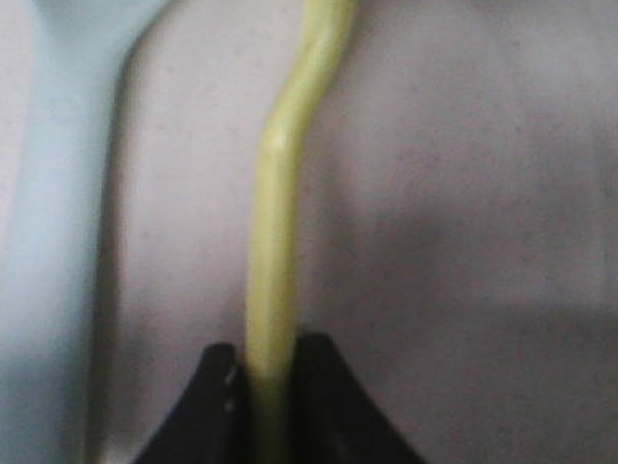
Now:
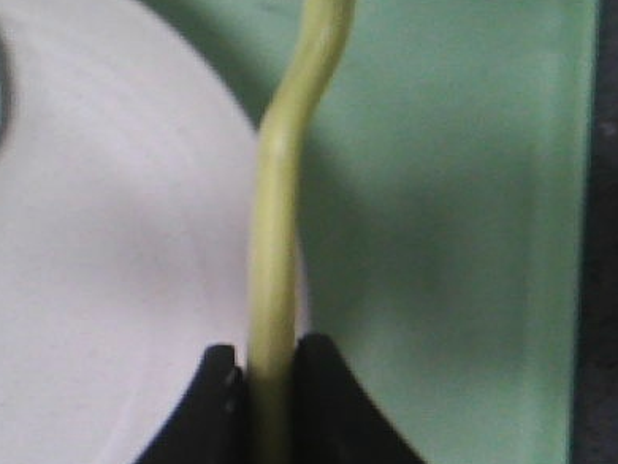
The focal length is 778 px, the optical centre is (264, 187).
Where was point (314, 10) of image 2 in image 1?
moved
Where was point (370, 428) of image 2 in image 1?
on the gripper
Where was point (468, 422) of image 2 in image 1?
out of view
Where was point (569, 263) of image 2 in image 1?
out of view
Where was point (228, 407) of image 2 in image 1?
on the gripper
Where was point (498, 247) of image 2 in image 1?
out of view
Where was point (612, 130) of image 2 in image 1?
out of view
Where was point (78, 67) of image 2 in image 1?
out of view
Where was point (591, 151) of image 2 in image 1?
out of view
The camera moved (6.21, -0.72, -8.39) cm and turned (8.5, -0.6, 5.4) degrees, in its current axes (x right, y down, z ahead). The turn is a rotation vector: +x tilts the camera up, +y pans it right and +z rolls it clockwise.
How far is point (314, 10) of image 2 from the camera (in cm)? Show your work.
In image 1: it moved, so can't triangulate
Depth ≈ 11.4 cm
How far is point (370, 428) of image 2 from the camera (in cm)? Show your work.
In image 1: it moves with the camera, so can't triangulate
Depth ≈ 8.7 cm
